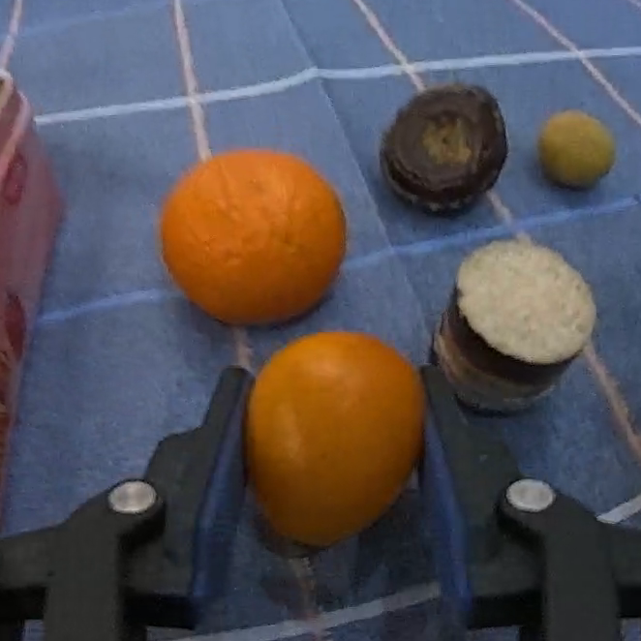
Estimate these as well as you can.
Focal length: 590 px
Tracing a straight line with your finger from the dark brown fruit seen at <443, 162> toward the small orange seen at <330, 445>, do you move right or left?
left
From the viewpoint of someone facing the lens, which side is the dark brown fruit seen at <443, 162> on when compared to the small yellow-green fruit seen at <577, 150>, right or left?
right
Which direction should a lid resting on the small orange seen at <330, 445> be shifted in the image to cover the small yellow-green fruit seen at <577, 150> instead, right or left?
right
After flipping this image so left swaps with right, is the pink tin seen at <1, 252> on the left or right?
right
Does the part of the pink tin seen at <1, 252> lie within pixel columns width / 2 to width?
no
If this were one lens of a stereo pair, which would show the smaller disparity between left and right images: the small yellow-green fruit seen at <577, 150> or the small orange seen at <330, 445>?
the small yellow-green fruit
